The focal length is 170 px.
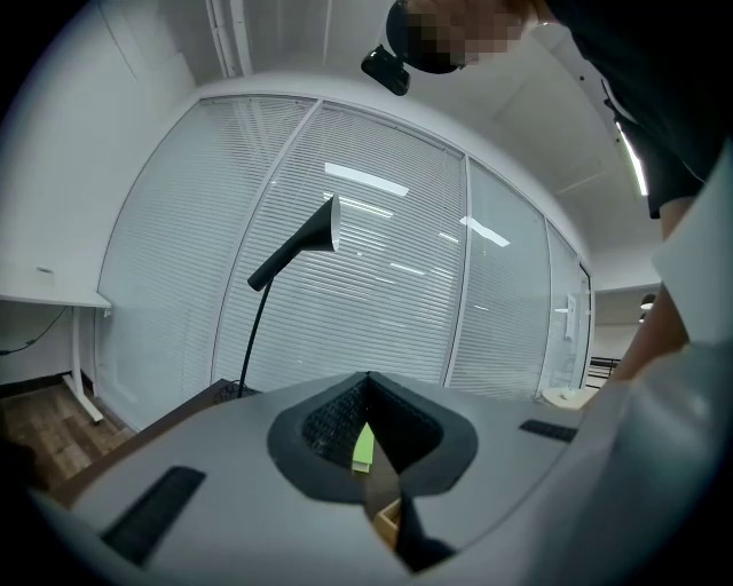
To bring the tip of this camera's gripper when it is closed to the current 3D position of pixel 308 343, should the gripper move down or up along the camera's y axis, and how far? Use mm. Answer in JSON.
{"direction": "down", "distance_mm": 162}

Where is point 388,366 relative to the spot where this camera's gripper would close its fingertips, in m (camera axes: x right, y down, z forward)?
(0.095, 0.285, 0.619)

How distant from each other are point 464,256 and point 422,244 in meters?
0.263

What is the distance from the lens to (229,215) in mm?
617

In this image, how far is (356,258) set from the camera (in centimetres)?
73.7

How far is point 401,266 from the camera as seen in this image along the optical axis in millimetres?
777

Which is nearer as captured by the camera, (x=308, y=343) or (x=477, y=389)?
(x=308, y=343)

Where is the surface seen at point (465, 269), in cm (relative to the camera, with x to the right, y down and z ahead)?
(52.8, -11.4, 83.8)

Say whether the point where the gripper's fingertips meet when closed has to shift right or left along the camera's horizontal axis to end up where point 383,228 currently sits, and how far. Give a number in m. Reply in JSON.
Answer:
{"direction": "right", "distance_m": 0.073}

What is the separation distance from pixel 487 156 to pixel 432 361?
161.4cm

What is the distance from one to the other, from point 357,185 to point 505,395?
5.094 feet

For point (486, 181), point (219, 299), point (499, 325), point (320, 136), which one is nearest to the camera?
point (219, 299)

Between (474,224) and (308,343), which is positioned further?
(474,224)

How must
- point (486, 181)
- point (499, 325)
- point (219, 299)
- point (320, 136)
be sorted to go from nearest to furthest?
point (219, 299), point (320, 136), point (499, 325), point (486, 181)

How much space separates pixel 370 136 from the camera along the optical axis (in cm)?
81.5

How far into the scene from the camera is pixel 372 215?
76.9cm

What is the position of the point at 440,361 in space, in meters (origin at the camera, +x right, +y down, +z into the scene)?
(0.368, 0.346, 0.779)

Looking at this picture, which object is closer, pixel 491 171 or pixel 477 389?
pixel 477 389

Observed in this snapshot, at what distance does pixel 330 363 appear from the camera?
679 millimetres

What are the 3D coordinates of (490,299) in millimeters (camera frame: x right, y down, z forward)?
(722, 48, 872)

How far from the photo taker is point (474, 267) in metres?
0.862

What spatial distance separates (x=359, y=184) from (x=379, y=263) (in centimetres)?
41.2

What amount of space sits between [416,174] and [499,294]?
0.862 metres

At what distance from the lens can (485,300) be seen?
0.860m

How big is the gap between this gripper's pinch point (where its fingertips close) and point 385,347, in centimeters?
65.6

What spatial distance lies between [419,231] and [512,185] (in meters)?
1.120

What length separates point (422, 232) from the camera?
816mm
